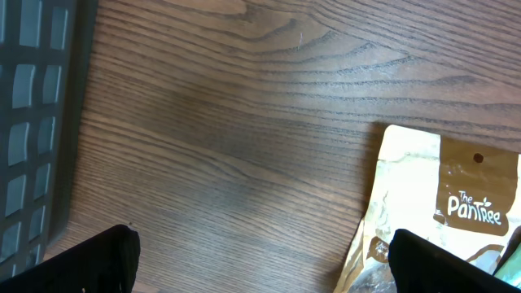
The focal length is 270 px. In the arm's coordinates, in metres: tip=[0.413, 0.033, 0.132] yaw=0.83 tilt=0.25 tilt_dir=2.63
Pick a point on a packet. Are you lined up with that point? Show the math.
Packet: pixel (444, 195)
Where the gripper would land: (270, 152)
Offset right in the image ≈ 0.128 m
Offset up in the image ≈ -0.021 m
Image right, in the arm's axes = (cos(yaw), sin(yaw)) = (cos(0.83), sin(0.83)) = (0.675, 0.738)
Image up, in the arm's axes = (-sin(yaw), cos(yaw)) = (-0.738, 0.675)
Move = offset right × image right + offset up × image up = 0.128 × (0.675, 0.738) + (-0.021) × (-0.738, 0.675) = (0.102, 0.080) m
New position = tip + move = (0.413, 0.033) + (0.102, 0.080) = (0.515, 0.113) m
Distance to move = √(0.102² + 0.080²) = 0.130 m
Lined up (within 0.02 m)? 0.130 ≥ 0.02, so no
